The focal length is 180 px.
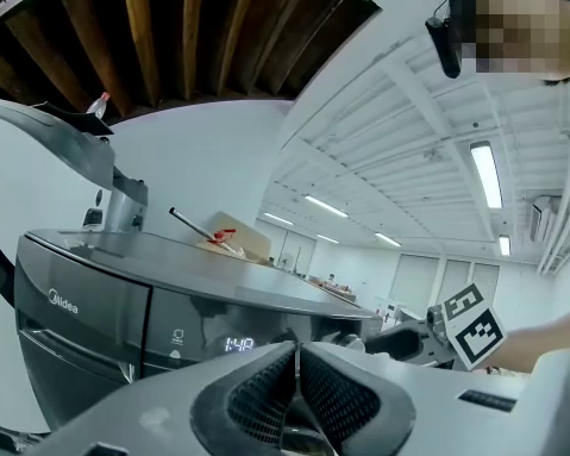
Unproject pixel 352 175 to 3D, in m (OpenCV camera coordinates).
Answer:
(1.110, -0.891, 2.861)

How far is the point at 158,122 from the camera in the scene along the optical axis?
124.9 cm

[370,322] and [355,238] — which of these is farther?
[355,238]

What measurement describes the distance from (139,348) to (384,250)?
232.74 inches

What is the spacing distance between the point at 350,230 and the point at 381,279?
70.88 inches

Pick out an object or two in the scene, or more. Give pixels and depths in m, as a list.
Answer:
- lit display [238, 343]: 0.174 m

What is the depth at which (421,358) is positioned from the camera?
14.9cm

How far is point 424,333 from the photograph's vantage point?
7.49 inches

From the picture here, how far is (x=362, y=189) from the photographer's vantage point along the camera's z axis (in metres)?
3.05

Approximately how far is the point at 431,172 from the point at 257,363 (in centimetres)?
290.5

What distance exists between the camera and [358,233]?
195.56 inches

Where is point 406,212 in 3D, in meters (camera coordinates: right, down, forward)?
(2.531, -0.391, 3.349)

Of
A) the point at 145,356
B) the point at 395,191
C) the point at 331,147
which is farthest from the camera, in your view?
the point at 395,191

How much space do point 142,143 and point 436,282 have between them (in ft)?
21.89

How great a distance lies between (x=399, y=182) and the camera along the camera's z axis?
2574 mm

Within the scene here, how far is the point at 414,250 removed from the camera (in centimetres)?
476.5

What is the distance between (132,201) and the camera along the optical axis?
867mm

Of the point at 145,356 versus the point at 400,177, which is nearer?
the point at 145,356
